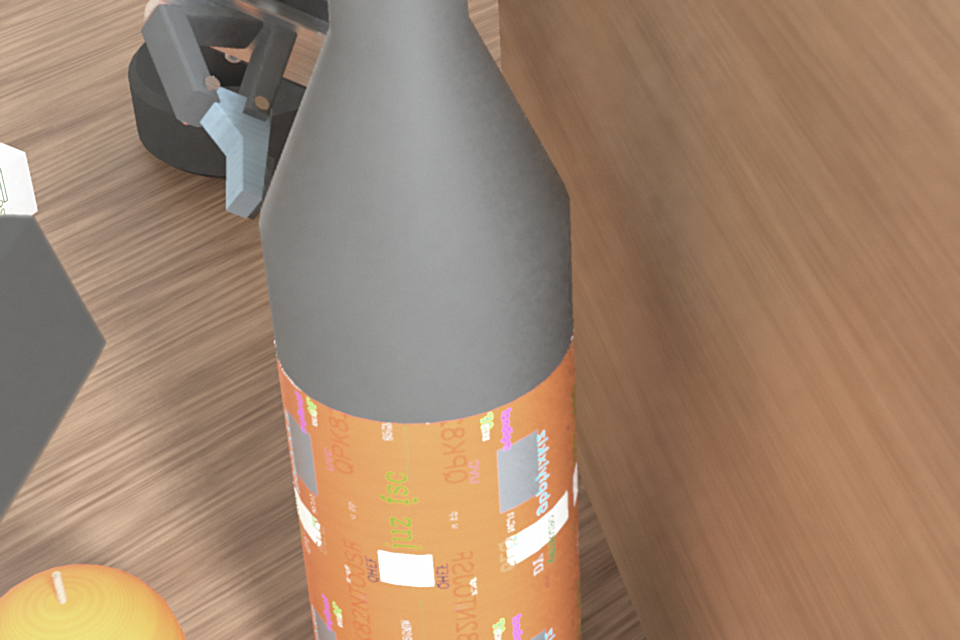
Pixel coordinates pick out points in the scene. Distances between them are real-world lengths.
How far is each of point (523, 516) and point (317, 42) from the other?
159 millimetres

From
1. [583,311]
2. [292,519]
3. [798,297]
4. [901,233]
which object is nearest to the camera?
[901,233]

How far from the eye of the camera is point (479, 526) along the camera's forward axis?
1.654ft

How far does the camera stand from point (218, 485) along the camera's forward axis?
0.69 meters

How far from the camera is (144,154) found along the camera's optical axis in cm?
87.1

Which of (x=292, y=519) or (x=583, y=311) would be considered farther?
(x=292, y=519)

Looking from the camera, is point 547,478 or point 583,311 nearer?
point 547,478

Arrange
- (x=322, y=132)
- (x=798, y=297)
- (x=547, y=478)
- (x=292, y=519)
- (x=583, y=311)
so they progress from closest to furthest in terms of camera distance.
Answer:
(x=798, y=297) → (x=322, y=132) → (x=547, y=478) → (x=583, y=311) → (x=292, y=519)

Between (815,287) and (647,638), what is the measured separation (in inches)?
9.65

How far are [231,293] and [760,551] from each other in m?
0.35

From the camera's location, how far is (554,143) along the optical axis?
2.087 feet

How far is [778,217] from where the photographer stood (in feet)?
1.38

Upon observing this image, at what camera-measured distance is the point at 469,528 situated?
0.50 metres

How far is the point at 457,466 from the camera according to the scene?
1.609 ft

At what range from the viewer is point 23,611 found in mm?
569

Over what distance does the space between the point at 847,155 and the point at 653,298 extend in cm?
17.1

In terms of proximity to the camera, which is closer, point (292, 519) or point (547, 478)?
point (547, 478)

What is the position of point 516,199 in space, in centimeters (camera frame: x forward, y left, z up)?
(46.5, -0.8, 2.8)

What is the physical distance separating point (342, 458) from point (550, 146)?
7.14 inches

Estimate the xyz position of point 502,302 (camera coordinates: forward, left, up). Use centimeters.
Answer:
(46.8, -0.5, 0.4)

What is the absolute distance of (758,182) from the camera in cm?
43.1

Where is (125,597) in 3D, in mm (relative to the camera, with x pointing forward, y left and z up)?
(575, 101, -79)
